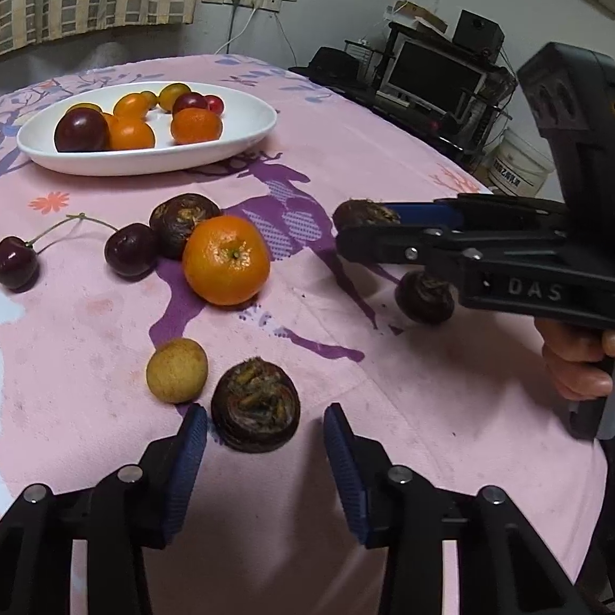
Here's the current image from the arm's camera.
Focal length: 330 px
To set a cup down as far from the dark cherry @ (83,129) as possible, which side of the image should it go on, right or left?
right
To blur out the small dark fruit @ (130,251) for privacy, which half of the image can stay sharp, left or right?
right
